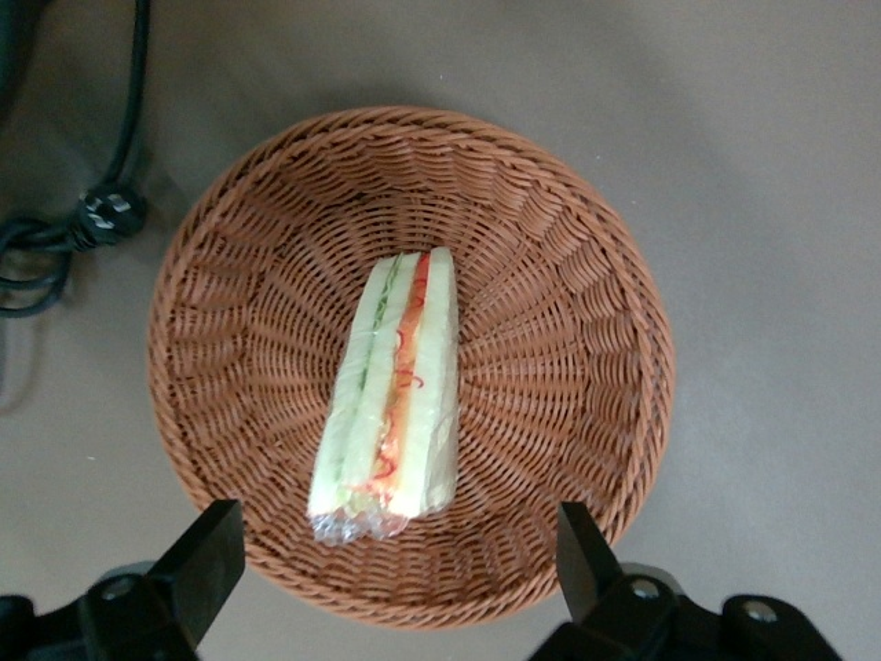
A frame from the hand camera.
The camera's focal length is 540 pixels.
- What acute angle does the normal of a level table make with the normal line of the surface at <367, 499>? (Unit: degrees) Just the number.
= 8
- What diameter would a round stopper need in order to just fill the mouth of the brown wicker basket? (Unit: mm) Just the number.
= 271
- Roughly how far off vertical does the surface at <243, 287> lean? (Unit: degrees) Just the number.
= 34
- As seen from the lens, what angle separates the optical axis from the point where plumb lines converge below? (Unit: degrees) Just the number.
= 13
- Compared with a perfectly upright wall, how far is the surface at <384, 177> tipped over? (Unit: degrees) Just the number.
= 28
